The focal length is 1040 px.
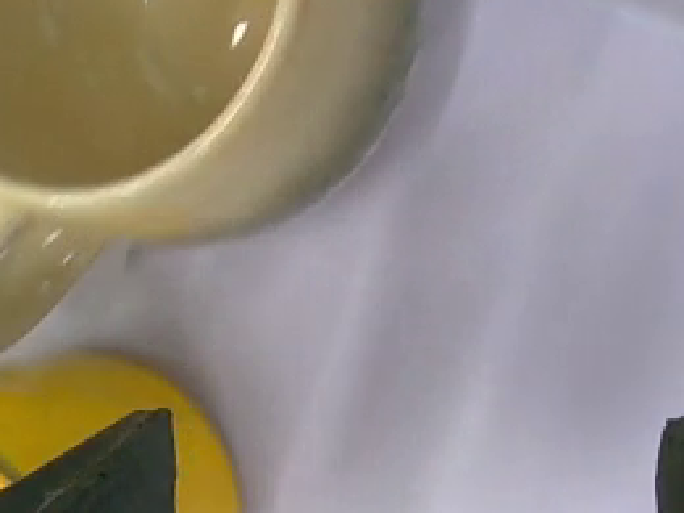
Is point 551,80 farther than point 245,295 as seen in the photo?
No

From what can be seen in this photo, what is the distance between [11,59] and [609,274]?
0.14 metres

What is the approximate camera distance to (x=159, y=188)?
17.6 centimetres

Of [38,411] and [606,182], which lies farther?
[606,182]

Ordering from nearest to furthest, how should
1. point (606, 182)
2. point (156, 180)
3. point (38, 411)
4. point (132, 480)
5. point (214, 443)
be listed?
point (132, 480) < point (156, 180) < point (38, 411) < point (606, 182) < point (214, 443)

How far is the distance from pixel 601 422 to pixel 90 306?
0.14m

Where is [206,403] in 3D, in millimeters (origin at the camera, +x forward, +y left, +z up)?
(269, 35, -38)

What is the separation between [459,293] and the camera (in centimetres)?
24.9

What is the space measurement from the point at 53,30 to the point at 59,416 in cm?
8.1

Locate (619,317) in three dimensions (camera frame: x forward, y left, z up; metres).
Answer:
(0.239, -0.066, -0.014)

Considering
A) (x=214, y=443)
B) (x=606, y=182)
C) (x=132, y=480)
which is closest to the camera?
(x=132, y=480)

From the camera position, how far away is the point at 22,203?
0.18 m

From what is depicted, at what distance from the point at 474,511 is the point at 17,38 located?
0.490 feet

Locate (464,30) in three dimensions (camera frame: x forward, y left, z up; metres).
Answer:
(0.246, -0.029, 0.053)

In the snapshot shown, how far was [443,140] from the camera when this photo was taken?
24.8 centimetres

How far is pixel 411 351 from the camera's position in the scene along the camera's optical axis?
0.832 ft

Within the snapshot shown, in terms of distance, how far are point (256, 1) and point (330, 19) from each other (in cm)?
8.2

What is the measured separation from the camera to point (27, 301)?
8.86 inches

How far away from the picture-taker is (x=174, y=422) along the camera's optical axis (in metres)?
0.25

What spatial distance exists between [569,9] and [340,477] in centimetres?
12.7

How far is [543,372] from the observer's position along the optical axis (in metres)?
0.24

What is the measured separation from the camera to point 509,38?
24.3 centimetres

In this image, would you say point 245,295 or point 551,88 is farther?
point 245,295
